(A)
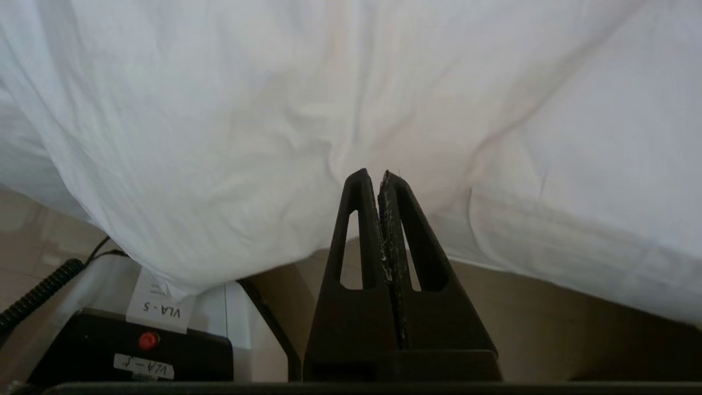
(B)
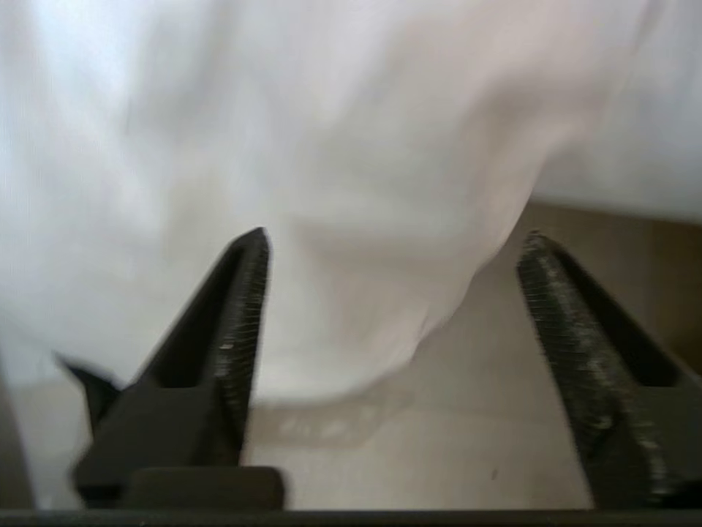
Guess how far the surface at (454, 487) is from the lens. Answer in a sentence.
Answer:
In camera coordinates, the surface at (454, 487) has a depth of 698 mm.
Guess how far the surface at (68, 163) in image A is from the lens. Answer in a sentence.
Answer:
The range from the camera to the surface at (68, 163) in image A is 391 mm.
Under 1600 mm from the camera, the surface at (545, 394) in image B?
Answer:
yes
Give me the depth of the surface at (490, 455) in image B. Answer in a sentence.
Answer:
The estimated depth of the surface at (490, 455) in image B from the camera is 697 mm.
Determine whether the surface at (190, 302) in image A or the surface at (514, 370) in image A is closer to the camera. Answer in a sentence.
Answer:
When the surface at (190, 302) in image A and the surface at (514, 370) in image A are compared by distance to the camera, the closer is the surface at (190, 302) in image A.
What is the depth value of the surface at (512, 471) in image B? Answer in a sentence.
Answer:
The distance from the camera to the surface at (512, 471) in image B comes out to 695 mm.
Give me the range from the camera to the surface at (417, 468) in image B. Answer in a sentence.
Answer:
The surface at (417, 468) in image B sits 701 mm from the camera.
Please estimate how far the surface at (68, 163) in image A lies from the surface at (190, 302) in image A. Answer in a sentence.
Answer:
A straight line from the surface at (68, 163) in image A to the surface at (190, 302) in image A would be 299 mm long.
